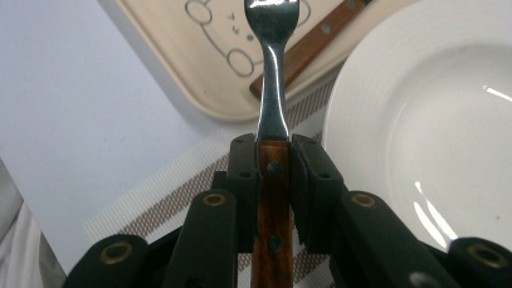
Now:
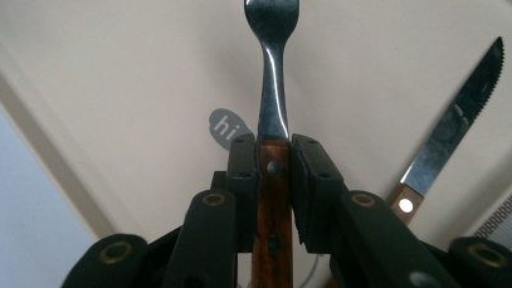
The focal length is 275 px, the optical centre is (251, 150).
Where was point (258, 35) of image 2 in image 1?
on the gripper
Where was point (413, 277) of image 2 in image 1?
on the gripper
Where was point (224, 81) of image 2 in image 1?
out of view
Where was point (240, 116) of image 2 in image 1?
out of view
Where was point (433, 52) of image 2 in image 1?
out of view
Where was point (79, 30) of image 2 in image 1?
out of view
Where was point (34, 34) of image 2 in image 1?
out of view
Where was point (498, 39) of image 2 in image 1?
out of view
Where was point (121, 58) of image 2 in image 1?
out of view
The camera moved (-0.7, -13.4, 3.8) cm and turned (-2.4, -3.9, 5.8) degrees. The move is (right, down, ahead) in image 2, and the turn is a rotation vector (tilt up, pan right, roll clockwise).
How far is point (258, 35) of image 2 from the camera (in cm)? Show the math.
Match in image 1: it moves with the camera, so can't triangulate
Depth by eye ≈ 9.9 cm
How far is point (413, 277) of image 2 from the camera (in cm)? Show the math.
Match in image 1: it moves with the camera, so can't triangulate
Depth by eye ≈ 4.7 cm
